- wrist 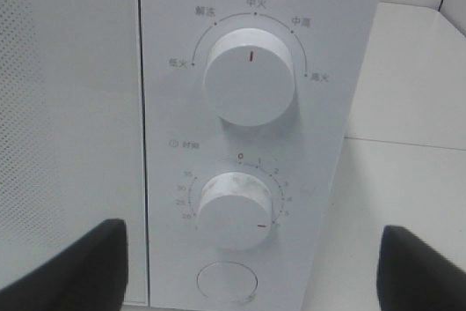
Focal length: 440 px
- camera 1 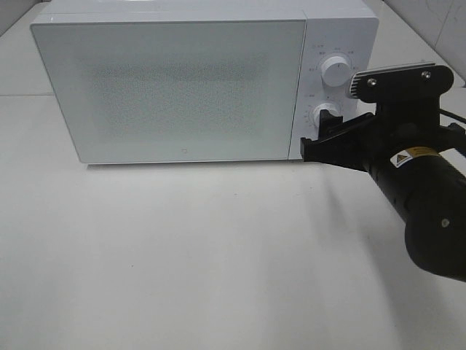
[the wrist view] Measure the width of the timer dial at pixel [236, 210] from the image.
3.5 cm
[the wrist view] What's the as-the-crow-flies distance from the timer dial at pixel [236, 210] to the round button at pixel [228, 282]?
7.1 cm
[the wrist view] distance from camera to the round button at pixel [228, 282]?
25.4 cm
